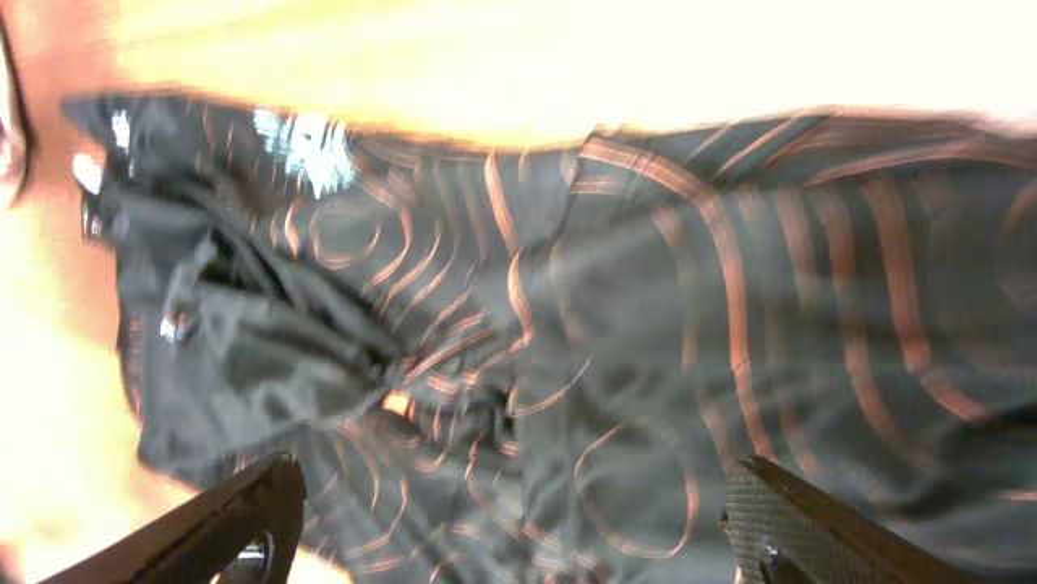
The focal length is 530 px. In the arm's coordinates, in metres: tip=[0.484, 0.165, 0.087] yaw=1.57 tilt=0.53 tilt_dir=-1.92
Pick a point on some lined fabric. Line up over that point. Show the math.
Lined fabric: pixel (642, 307)
Going straight down, the gripper lands at: (642, 346)
Offset right in the image ≈ 0.000 m
Offset up in the image ≈ 0.013 m
Image right, in the arm's axes = (cos(yaw), sin(yaw)) = (cos(1.57), sin(1.57)) = (0.001, 1.000)
Image up, in the arm's axes = (-sin(yaw), cos(yaw)) = (-1.000, 0.001)
Move = offset right · image right + offset up · image up = 0.000 · (0.001, 1.000) + 0.013 · (-1.000, 0.001) = (-0.013, 0.000) m
Goal = tip + move = (0.484, 0.165) + (-0.013, 0.000) = (0.471, 0.165) m
Length of the move = √((-0.013)² + 0.000²) = 0.013 m
Already lined up (within 0.02 m)? 0.013 < 0.02, so yes
